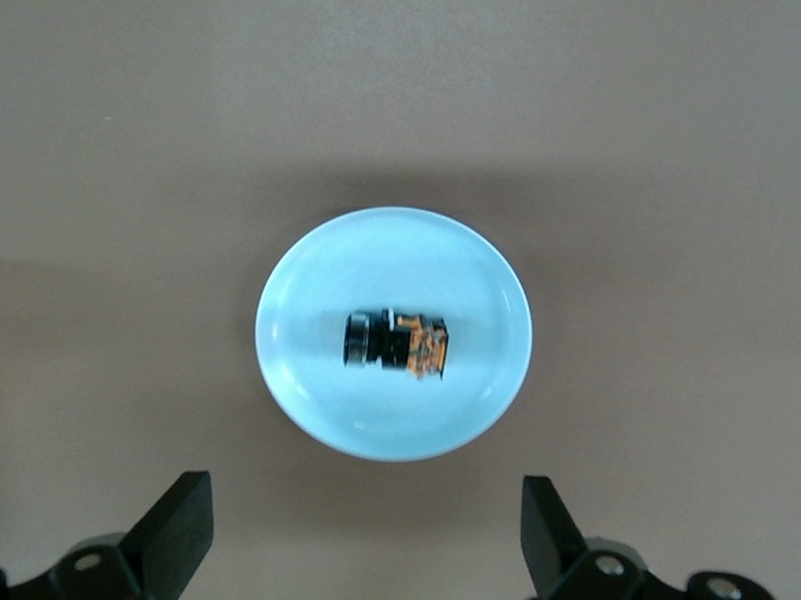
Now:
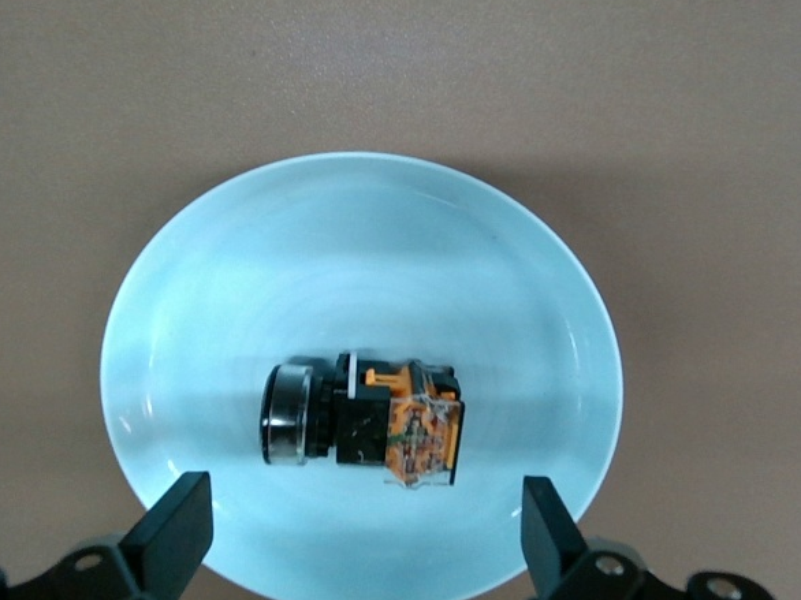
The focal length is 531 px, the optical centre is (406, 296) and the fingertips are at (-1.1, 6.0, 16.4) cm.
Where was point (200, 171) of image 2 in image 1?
[317, 210]
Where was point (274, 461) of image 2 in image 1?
[349, 364]
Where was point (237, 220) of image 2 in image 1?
[331, 237]
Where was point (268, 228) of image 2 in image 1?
[347, 241]
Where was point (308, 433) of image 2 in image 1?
[368, 350]
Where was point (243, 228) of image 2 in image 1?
[334, 242]
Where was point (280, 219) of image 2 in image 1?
[354, 236]
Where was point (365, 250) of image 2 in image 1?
[398, 255]
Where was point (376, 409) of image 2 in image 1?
[404, 336]
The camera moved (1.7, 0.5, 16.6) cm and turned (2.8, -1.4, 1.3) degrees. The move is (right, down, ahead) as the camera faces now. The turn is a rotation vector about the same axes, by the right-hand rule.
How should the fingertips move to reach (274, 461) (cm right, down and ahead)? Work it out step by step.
Match in image 1: (349, 364)
Lens distortion: small
With the camera's turn undone = (349, 364) rotated by (-2.8, 1.4, -1.3) degrees = (364, 392)
Disparity in x = 364 - 274 = 90 px
Pixels from centre = 364 - 406 = -42 px
Depth = (focal length × move right - pixels from centre × move ahead) / disparity = (531 × 1.7 - (-42) × 16.6) / 90 = (902.7 - (-697.2)) / 90 = 1599.9 / 90 = 17.8 cm
Right of the camera = (x - centre x) × depth / focal length = (274 - 406) × 17.8 / 531 = -4.4 cm
Down from the camera = (y - centre y) × depth / focal length = (461 - 296) × 17.8 / 531 = 5.5 cm
From the fingertips = (right, down, depth) - fingertips = (-4.4, 5.5, 17.8) - (-1.1, 6.0, 16.4) = (-3.3, -0.5, 1.4) cm
If I closed now, would that point be between the fingertips? maybe
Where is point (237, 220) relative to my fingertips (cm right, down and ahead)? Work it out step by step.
Match in image 1: (331, 237)
Lens distortion: small
With the camera's turn undone = (331, 237) rotated by (-2.8, 1.4, -1.3) degrees = (343, 265)
Disparity in x = 343 - 237 = 106 px
Pixels from centre = 343 - 406 = -63 px
Depth = (focal length × move right - pixels from centre × move ahead) / disparity = (531 × 1.7 - (-63) × 16.6) / 106 = (902.7 - (-1045.8)) / 106 = 1948.5 / 106 = 18.4 cm
Right of the camera = (x - centre x) × depth / focal length = (237 - 406) × 18.4 / 531 = -5.9 cm
Down from the camera = (y - centre y) × depth / focal length = (220 - 296) × 18.4 / 531 = -2.6 cm
From the fingertips = (right, down, depth) - fingertips = (-5.9, -2.6, 18.4) - (-1.1, 6.0, 16.4) = (-4.8, -8.6, 2.0) cm
If I closed now, would that point be between the fingertips? no
